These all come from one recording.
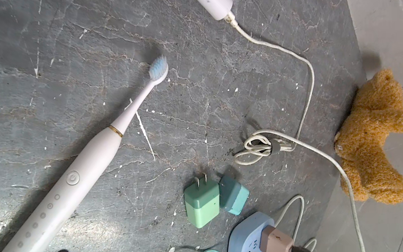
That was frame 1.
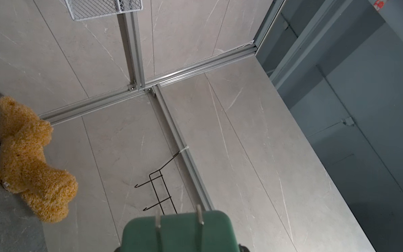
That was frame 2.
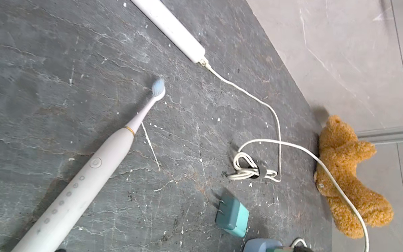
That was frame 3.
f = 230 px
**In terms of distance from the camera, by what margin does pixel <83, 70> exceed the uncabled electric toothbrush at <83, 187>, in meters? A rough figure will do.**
Roughly 0.04m.

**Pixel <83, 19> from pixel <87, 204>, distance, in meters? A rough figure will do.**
Roughly 0.17m.

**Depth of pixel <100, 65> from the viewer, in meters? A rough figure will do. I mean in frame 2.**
Roughly 0.69m.

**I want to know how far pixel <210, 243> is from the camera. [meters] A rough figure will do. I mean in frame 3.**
Roughly 0.31m.

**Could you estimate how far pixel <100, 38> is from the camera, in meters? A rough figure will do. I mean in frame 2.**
Roughly 0.60m.

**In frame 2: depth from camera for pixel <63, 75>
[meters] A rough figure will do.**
Roughly 0.64m.

